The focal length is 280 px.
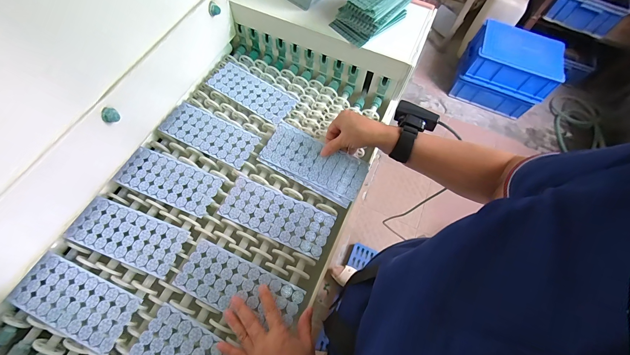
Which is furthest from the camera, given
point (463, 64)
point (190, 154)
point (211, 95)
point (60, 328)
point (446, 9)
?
point (446, 9)

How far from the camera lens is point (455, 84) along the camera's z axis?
1.815 meters

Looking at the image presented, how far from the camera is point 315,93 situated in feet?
2.107

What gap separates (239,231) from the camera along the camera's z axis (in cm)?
49.0

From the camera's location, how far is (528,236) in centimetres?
21.6

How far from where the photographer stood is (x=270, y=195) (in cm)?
51.3

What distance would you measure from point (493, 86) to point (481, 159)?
1.649 meters

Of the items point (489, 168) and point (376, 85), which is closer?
point (489, 168)

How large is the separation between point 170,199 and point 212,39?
38.0 centimetres

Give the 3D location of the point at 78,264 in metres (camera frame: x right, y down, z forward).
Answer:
(-0.379, 0.140, 0.453)

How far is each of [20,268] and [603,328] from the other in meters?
0.645

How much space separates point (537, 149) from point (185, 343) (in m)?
2.096

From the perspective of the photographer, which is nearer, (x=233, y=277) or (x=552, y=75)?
(x=233, y=277)

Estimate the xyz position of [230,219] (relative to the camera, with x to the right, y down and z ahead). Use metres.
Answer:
(-0.146, 0.073, 0.491)

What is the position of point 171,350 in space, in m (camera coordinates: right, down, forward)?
(-0.204, 0.248, 0.404)

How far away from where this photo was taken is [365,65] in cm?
59.8

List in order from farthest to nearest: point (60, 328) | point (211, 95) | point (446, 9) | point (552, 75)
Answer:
point (446, 9)
point (552, 75)
point (211, 95)
point (60, 328)

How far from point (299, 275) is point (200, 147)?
30.7 cm

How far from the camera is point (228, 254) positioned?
0.464 meters

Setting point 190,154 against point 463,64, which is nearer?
point 190,154

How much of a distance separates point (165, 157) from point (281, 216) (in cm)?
25.3

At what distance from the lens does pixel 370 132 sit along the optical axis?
47.1 cm

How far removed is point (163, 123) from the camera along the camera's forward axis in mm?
571
